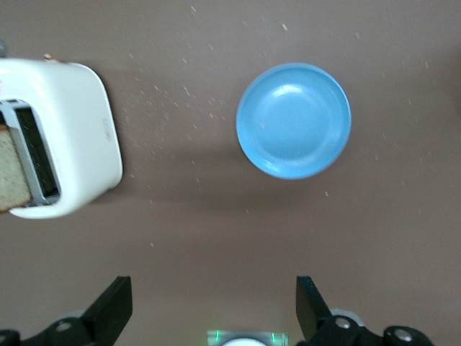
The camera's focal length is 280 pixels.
After spinning the image a half circle, would the toaster lie left or right of centre? -> Right
Does the toaster come after or before the image centre in a right-to-left scan? -> After
